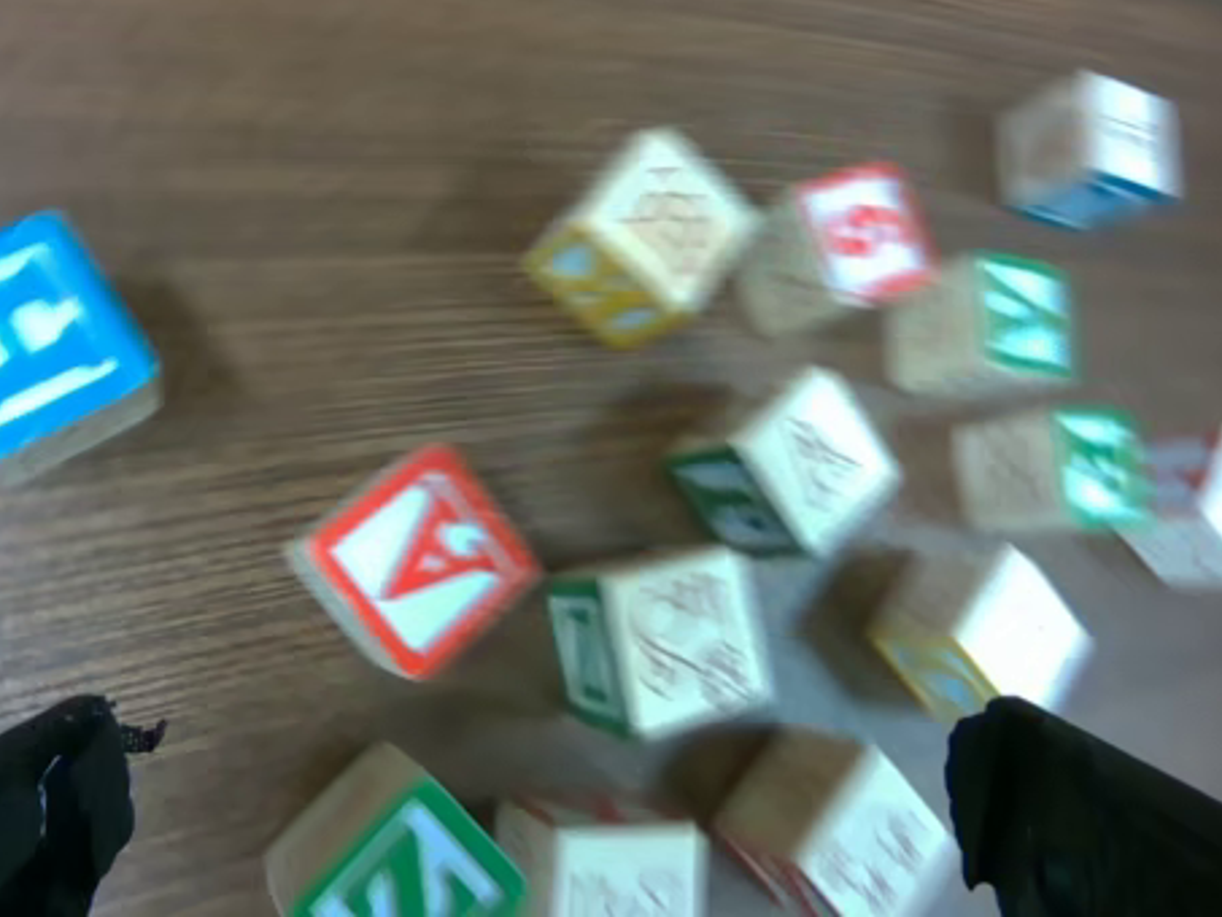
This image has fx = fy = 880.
| width of the green-printed cube at pixel (1048, 462) (cm) | 3.0 |
